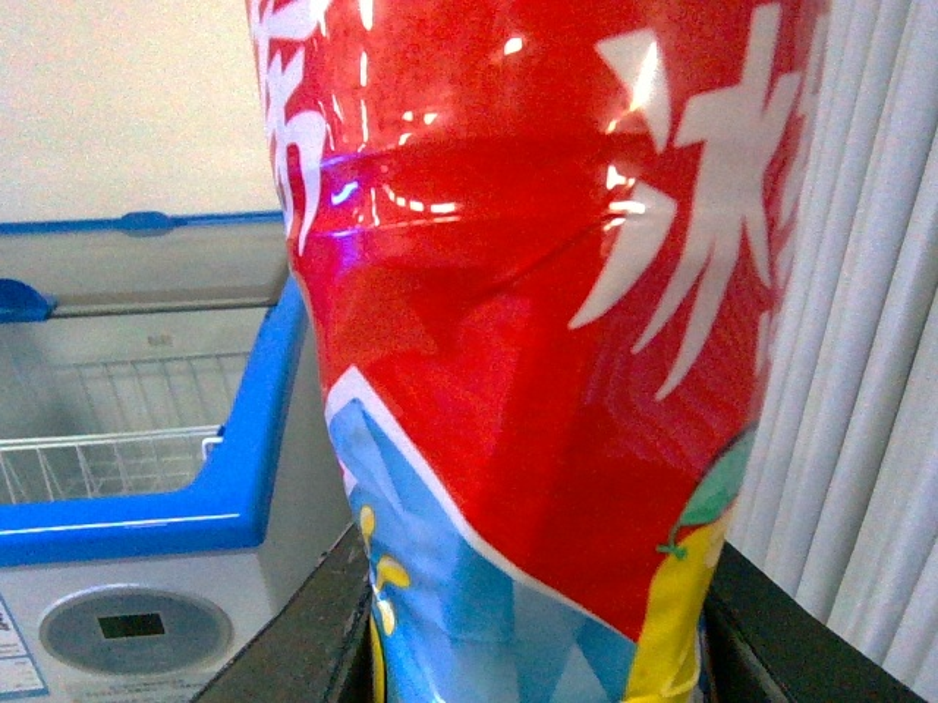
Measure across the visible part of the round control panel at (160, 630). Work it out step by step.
Physical size ≈ 11.8 cm
Endpoints: (40, 630), (230, 630)
Apparent size = 230 - 40 = 190 px
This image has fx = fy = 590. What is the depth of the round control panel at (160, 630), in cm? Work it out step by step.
Distance from the camera = focal length * physical size / apparent size = 590 * 11.8 / 190 = 36.6 cm
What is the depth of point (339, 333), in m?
0.063
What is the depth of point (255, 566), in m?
0.363
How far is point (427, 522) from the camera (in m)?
0.060
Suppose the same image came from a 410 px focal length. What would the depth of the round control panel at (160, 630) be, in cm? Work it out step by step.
Distance from the camera = focal length * physical size / apparent size = 410 * 11.8 / 190 = 25.5 cm
